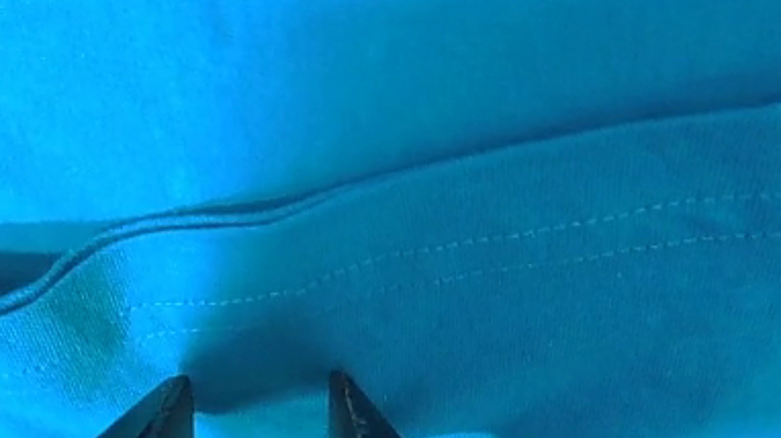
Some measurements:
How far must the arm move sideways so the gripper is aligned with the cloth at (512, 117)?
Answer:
Right: 1.4 in.
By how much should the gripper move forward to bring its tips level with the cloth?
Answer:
About 0.4 in.
